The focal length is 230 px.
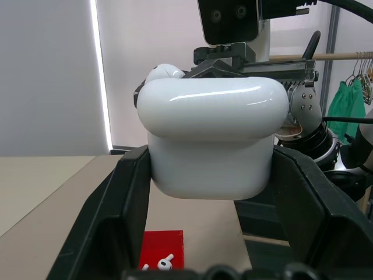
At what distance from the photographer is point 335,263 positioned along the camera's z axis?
2.44 inches

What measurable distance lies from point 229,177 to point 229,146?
0.042 feet

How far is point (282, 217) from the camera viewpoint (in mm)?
81

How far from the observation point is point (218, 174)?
0.296 feet

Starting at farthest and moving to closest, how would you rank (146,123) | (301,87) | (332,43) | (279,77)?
1. (332,43)
2. (301,87)
3. (279,77)
4. (146,123)

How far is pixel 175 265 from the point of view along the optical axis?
29.4 cm

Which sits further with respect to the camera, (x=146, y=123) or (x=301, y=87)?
(x=301, y=87)

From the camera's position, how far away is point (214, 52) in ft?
0.492

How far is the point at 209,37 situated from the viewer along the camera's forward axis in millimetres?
165

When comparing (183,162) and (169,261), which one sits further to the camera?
(169,261)

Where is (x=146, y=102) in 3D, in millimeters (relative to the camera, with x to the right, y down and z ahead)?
(-13, -13, 76)

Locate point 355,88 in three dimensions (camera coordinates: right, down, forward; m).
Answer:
(0.799, -0.245, 1.077)

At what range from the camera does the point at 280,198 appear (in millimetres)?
84

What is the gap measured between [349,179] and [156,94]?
0.280 metres

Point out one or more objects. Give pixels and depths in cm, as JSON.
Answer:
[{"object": "open white case", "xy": [212, 140], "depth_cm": 8.1}]

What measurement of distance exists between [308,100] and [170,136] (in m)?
0.207

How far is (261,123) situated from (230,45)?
10.6 centimetres

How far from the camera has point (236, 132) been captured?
76 mm
